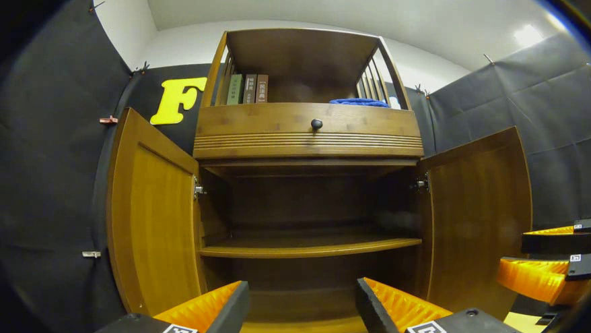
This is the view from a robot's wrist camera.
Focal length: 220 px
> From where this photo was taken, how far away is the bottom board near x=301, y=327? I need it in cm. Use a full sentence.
The distance between the lens and the bottom board near x=301, y=327 is 43.6 cm.
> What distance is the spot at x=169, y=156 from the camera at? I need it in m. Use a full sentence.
Along the camera's viewing axis, the spot at x=169, y=156 is 0.312 m out.
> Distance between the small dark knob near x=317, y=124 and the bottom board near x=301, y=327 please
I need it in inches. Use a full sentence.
The small dark knob near x=317, y=124 and the bottom board near x=301, y=327 are 23.9 in apart.
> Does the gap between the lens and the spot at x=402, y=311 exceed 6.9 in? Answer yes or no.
no
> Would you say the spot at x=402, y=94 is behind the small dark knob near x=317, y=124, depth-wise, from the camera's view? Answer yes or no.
yes
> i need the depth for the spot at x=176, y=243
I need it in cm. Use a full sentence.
In this image, the depth of the spot at x=176, y=243 is roughly 31.6 cm.
